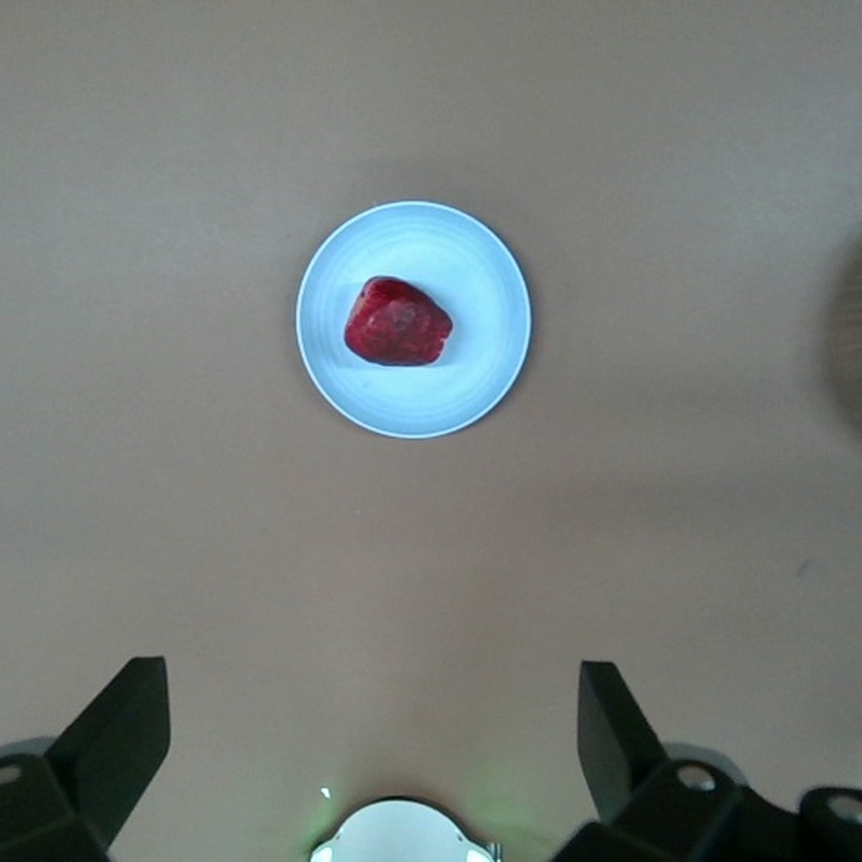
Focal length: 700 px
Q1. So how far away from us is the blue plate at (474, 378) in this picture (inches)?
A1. 24.0 inches.

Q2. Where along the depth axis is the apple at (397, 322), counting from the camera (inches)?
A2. 21.6 inches.

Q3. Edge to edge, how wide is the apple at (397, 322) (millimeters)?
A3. 80 millimeters.

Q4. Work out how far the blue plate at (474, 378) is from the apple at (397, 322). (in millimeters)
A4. 98 millimeters.

